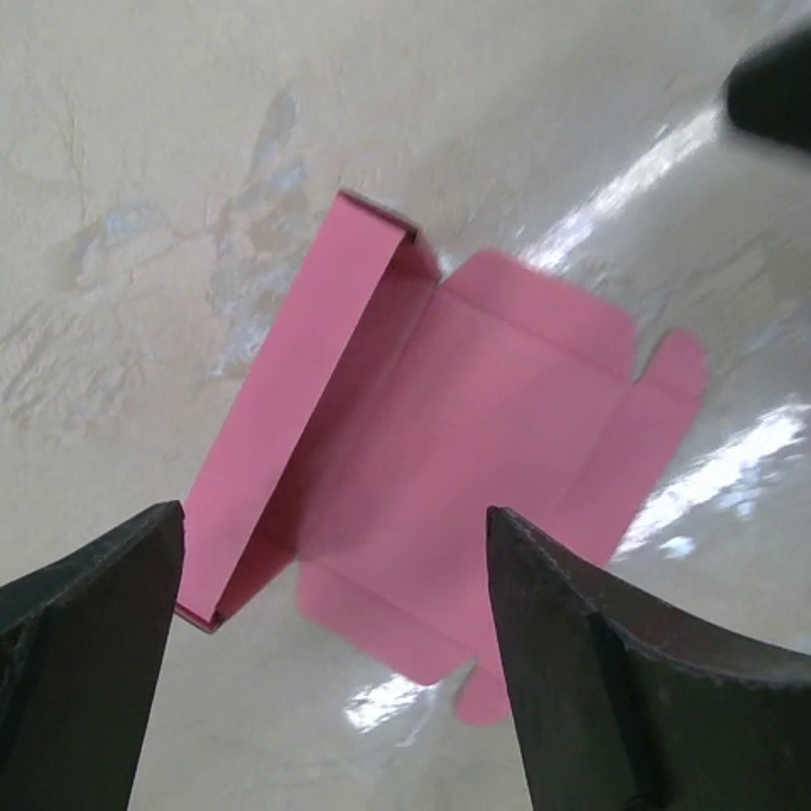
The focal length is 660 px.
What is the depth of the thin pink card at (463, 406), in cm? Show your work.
Real span ≈ 16.1 cm
Edge pixels: (360, 648), (523, 266)
Span in pixels = sqrt((523 - 360)^2 + (648 - 266)^2) = 415 px
Distance = focal length * real span / span in pixels = 660 * 16.1 / 415 = 25.6 cm
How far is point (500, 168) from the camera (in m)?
0.24
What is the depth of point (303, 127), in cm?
25.9
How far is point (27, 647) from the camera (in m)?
0.08
